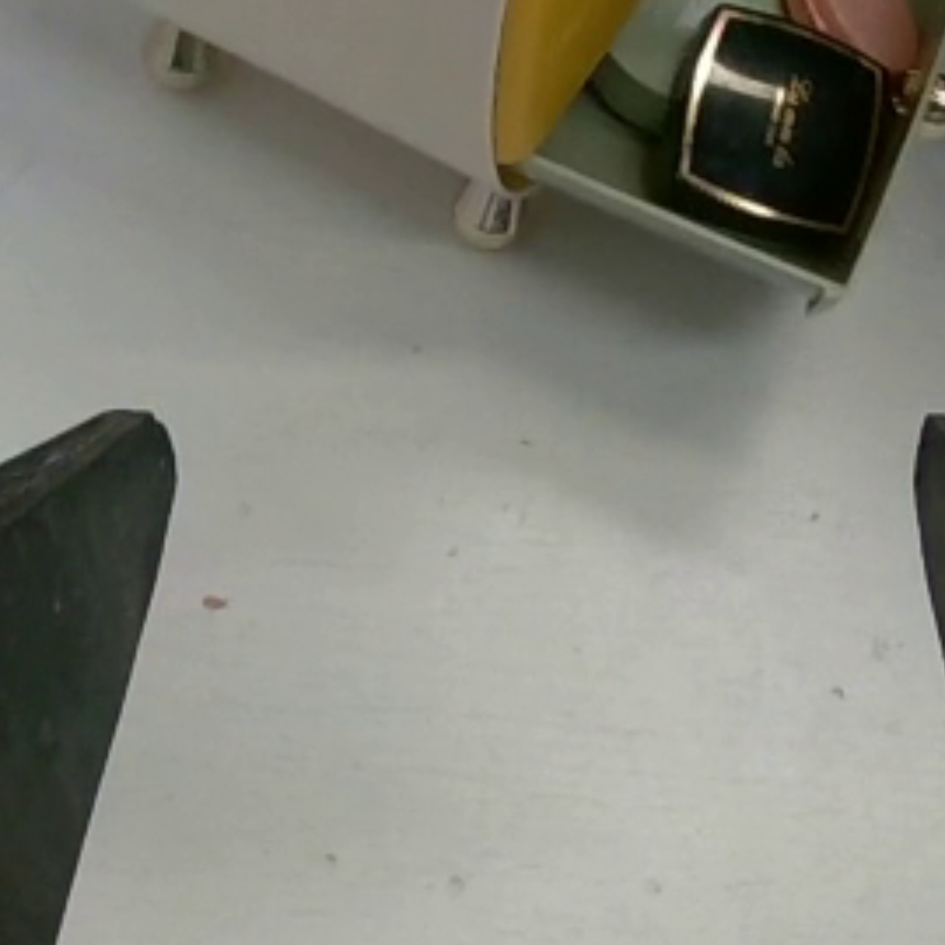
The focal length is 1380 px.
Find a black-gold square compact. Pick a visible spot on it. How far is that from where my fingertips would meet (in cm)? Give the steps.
Where the fingertips would meet: pixel (536, 445), depth ≈ 14.9 cm
Black-gold square compact: pixel (778, 117), depth ≈ 42.7 cm
Ahead = object depth - fingertip depth = 42.7 - 14.9 = 27.8 cm
Right of the fingertips ≈ 6.5 cm
Down from the fingertips ≈ -7.0 cm
Distance = √(ahead² + right² + down²) = √(27.8² + 6.5² + (-7.0)²) = 29.4 cm
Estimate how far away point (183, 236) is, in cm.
45.6
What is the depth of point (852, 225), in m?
0.419
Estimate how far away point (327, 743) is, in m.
0.385
